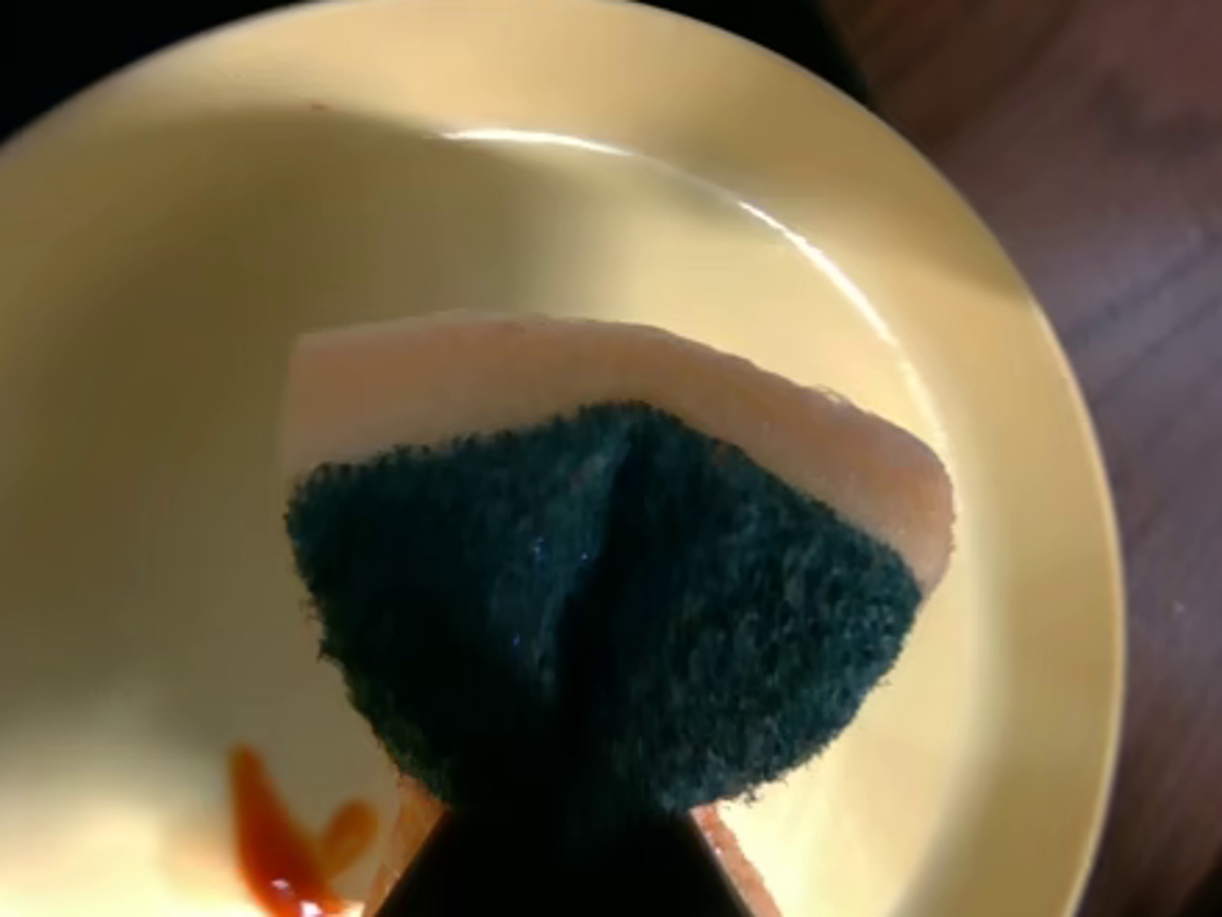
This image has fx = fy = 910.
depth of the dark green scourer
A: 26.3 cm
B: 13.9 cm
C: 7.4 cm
C
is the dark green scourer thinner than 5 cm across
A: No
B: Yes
B
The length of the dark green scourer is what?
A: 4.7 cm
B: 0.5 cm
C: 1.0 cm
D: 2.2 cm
A
